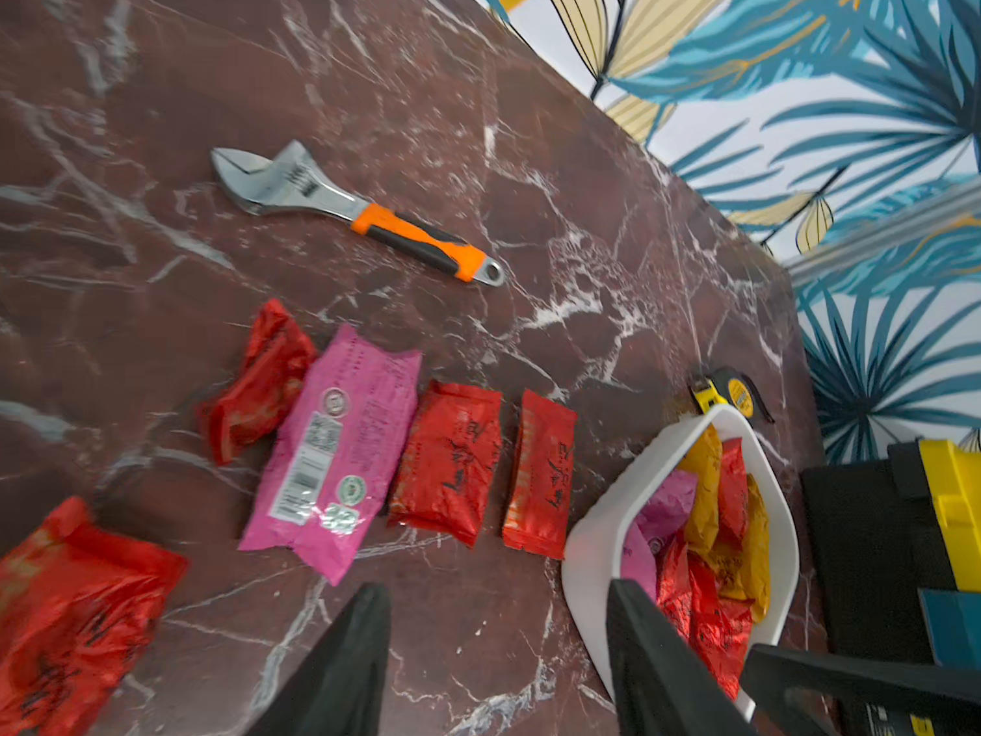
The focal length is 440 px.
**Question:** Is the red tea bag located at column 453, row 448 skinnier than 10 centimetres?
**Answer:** yes

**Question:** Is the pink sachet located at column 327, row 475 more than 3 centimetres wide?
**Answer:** yes

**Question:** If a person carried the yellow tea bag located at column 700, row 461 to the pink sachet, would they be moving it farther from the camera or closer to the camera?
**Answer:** closer

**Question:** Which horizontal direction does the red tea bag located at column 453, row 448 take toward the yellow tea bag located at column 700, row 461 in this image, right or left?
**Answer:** right

